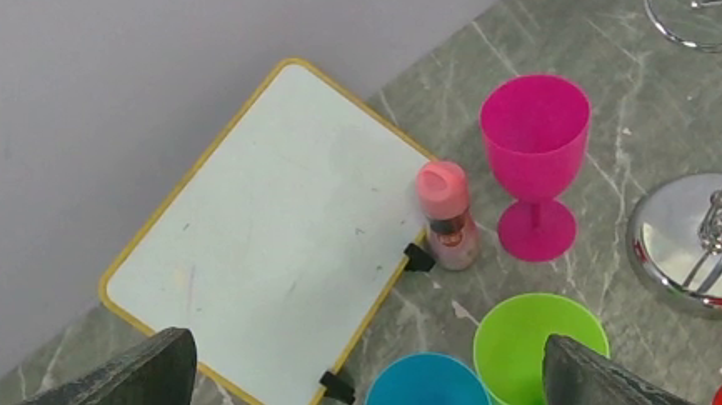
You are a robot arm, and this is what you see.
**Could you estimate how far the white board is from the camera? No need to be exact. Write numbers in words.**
Fifty-nine centimetres

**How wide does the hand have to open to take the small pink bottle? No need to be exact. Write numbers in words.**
Four centimetres

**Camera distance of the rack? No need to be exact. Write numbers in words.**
Fifty-seven centimetres

